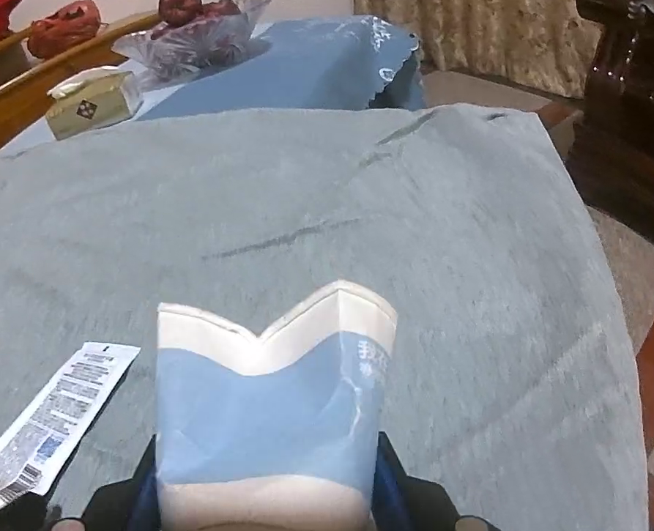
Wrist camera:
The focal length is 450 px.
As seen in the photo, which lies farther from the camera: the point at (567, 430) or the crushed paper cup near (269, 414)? The point at (567, 430).
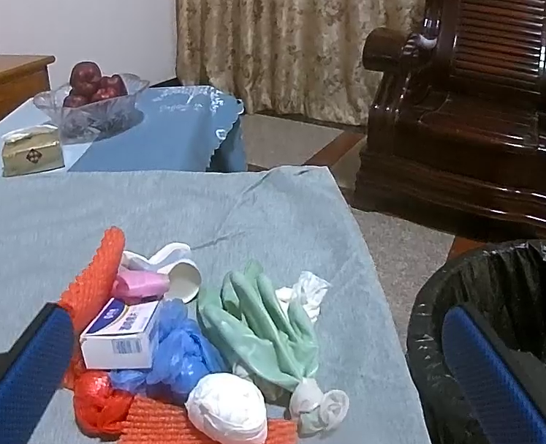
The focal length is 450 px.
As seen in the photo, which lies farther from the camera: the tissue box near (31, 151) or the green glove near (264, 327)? The tissue box.
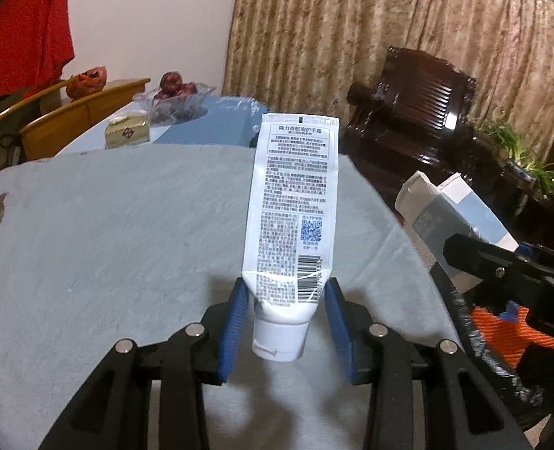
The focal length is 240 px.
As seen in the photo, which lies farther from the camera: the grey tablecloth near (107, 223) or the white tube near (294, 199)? The grey tablecloth.
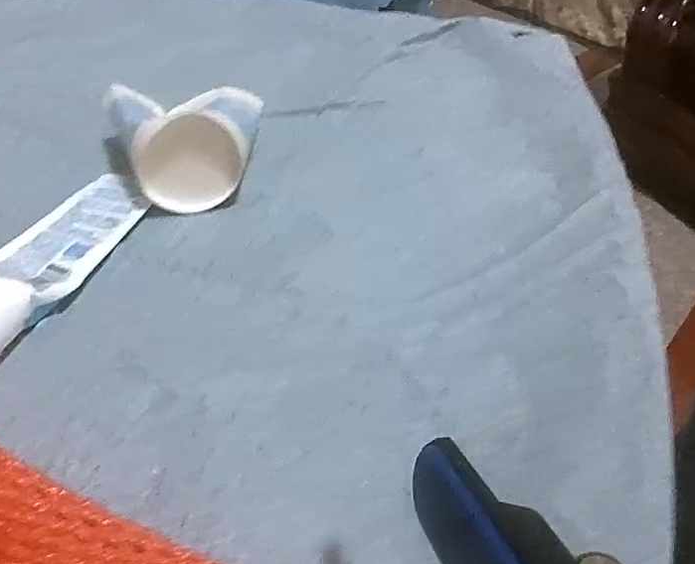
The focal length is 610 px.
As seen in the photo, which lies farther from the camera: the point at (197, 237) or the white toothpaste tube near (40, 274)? The point at (197, 237).
